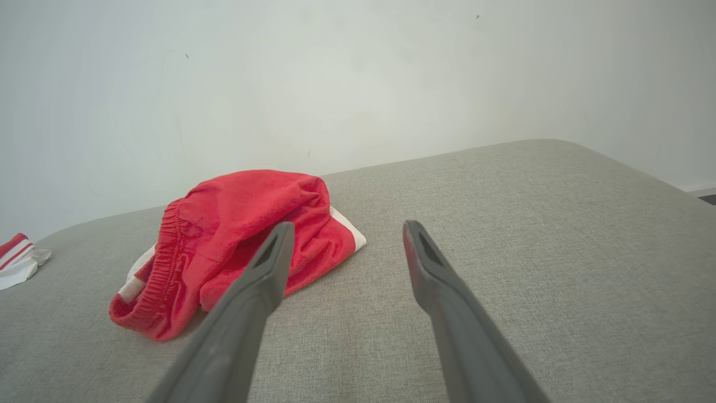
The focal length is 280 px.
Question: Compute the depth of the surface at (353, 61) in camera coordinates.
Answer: 550 mm.

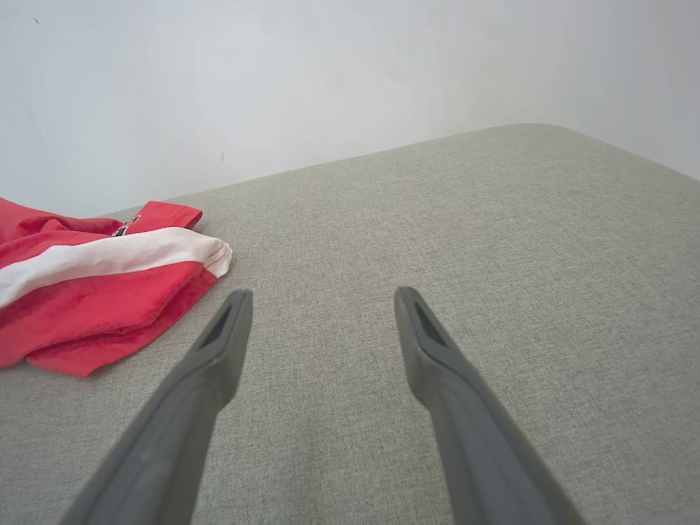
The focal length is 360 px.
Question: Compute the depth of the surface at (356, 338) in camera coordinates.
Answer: 205 mm.

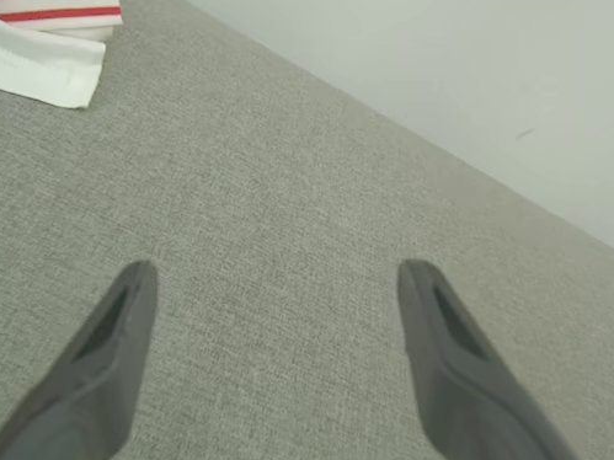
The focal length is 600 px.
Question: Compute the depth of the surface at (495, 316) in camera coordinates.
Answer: 323 mm.

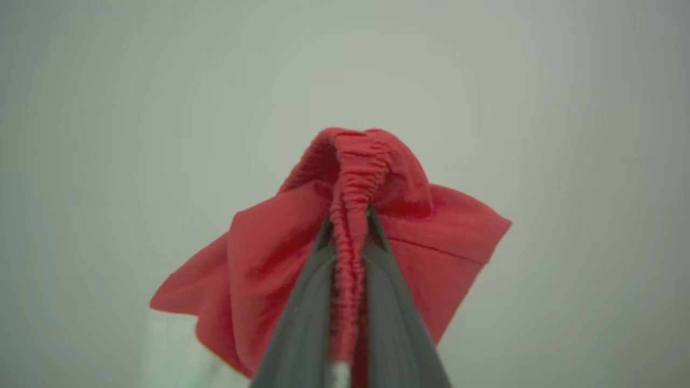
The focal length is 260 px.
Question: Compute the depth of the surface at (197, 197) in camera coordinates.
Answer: 406 mm.

